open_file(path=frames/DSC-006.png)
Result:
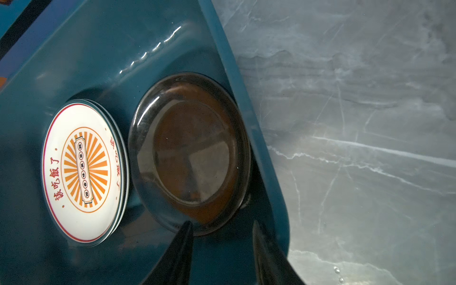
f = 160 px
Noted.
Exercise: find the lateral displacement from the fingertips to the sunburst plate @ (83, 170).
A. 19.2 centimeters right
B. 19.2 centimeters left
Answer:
B
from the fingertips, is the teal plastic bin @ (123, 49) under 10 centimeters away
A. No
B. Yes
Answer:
A
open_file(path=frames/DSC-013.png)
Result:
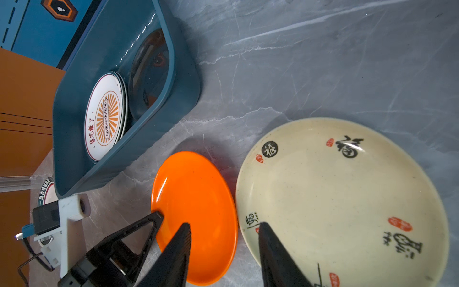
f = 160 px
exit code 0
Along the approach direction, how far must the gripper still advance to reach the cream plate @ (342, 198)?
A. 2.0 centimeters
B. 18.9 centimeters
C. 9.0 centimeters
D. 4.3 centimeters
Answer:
D
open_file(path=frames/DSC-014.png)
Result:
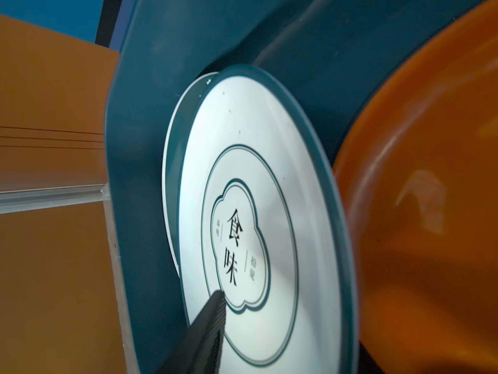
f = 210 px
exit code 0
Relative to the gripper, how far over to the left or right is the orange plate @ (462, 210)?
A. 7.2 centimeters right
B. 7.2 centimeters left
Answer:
A
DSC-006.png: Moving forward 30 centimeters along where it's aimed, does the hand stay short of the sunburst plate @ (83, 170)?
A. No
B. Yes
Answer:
A
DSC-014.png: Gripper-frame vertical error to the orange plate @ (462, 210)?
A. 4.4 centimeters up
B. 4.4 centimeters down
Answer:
A
